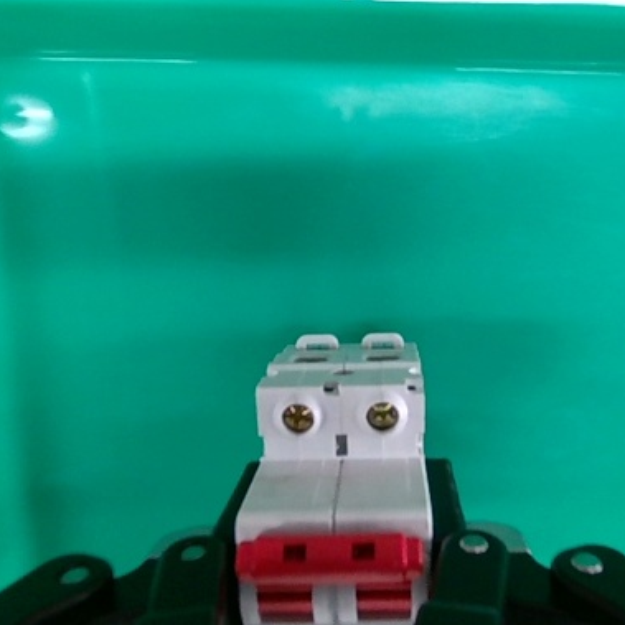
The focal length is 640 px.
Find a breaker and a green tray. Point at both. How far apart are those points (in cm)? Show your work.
Breaker: at (332, 521), depth ≈ 11.9 cm
Green tray: at (614, 177), depth ≈ 18.0 cm
Offset in the image plane ≈ 10.4 cm
Depth offset = 18.0 − 11.9 = 6.1 cm
Distance = √(offset in the image plane² + depth offset²) = √(10.4² + 6.1²) = 12.1 cm
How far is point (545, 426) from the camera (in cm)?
19.5
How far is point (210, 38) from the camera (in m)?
0.163
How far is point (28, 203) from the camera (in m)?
0.182
